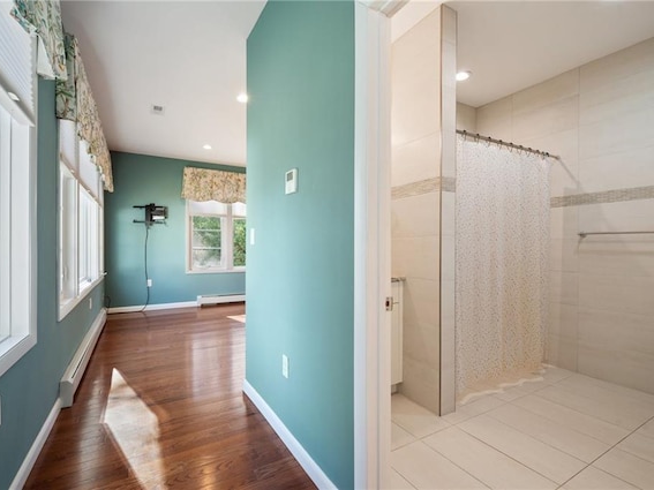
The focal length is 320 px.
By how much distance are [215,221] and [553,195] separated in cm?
523

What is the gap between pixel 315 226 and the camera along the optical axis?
1.50 meters

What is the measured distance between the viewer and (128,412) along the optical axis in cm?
208

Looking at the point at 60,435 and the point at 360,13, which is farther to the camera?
the point at 60,435

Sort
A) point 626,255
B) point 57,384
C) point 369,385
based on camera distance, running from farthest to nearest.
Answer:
point 626,255 → point 57,384 → point 369,385

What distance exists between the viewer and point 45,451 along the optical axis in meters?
1.66

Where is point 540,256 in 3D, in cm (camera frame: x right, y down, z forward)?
(188, 10, 282)

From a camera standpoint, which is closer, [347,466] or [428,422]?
[347,466]

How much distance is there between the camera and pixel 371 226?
1.20m

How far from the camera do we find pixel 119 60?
2.60m

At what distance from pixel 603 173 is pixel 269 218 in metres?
2.71

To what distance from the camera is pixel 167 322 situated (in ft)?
14.8

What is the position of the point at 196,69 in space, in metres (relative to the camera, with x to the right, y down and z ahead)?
(-1.15, -1.54, 2.75)

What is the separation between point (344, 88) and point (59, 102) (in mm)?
1954

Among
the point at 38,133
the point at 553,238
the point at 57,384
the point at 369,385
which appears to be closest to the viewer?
the point at 369,385

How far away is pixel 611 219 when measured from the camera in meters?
2.56

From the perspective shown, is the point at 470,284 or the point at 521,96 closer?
the point at 470,284

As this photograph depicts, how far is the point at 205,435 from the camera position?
183cm

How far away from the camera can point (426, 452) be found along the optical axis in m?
1.69

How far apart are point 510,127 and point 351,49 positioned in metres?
2.61

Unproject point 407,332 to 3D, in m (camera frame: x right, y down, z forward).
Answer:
(0.57, 0.63, 2.27)

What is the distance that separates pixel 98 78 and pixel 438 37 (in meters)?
2.96

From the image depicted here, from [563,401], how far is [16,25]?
380 cm
